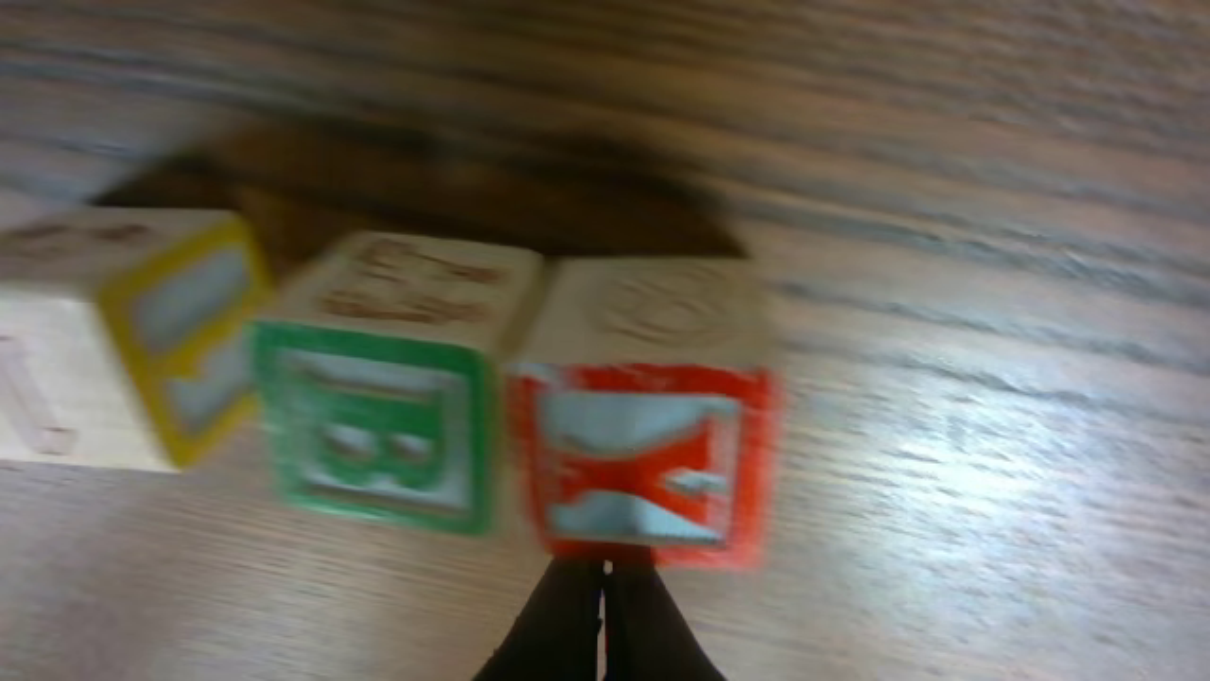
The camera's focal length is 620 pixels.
If the green-faced cube located at column 388, row 330 were moved slightly rightward in the frame, would it get farther from the pale block located at column 133, row 282 in the image?
yes

Which side of the green-faced cube located at column 388, row 330 is the midpoint between the green-faced cube located at column 388, row 330 and the pale block located at column 133, row 282, right or left?
left

